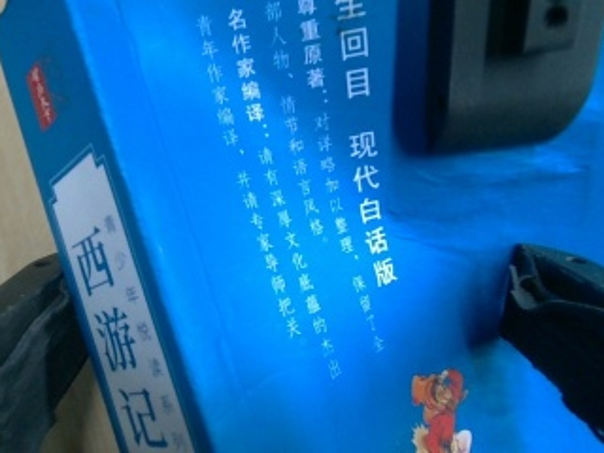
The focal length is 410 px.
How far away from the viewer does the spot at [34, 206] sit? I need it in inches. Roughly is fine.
4 inches
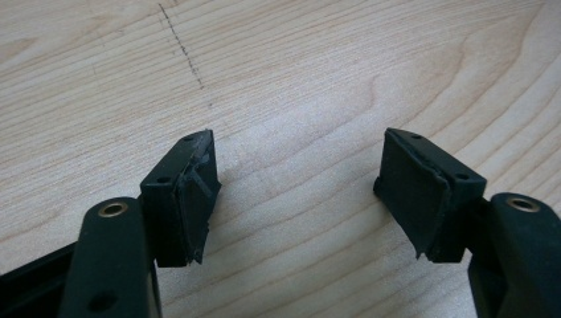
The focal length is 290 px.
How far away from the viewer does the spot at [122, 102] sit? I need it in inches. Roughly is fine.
5 inches
